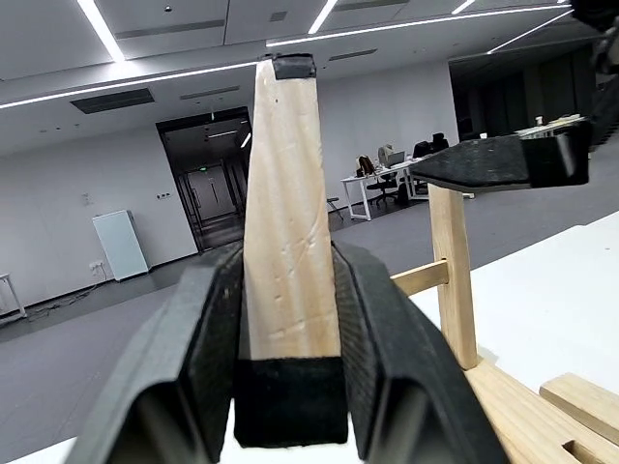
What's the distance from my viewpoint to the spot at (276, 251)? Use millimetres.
It's roughly 89 millimetres from the lens.

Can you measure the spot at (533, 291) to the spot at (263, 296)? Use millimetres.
Approximately 537 millimetres.

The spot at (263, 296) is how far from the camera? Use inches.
The camera is 3.4 inches from the spot at (263, 296).

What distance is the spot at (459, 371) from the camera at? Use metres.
Somewhere near 0.056 metres.

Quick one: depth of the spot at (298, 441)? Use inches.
Close to 3.1 inches.

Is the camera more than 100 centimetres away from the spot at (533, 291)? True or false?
False

